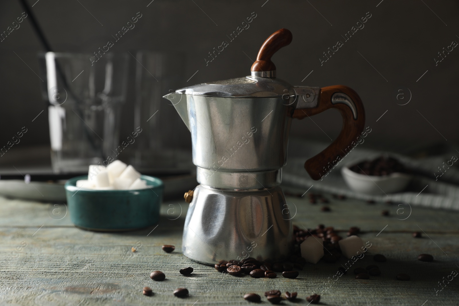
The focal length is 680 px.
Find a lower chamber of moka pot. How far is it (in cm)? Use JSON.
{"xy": [237, 225], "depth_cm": 51.8}
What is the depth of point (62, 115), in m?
0.75
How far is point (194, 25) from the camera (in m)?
0.93
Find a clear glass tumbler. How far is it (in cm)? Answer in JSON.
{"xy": [83, 107], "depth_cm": 75.7}
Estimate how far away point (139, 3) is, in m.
0.92
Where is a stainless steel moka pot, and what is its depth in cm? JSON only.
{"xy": [252, 157], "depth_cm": 51.5}
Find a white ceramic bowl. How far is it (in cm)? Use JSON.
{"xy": [375, 181], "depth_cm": 71.5}
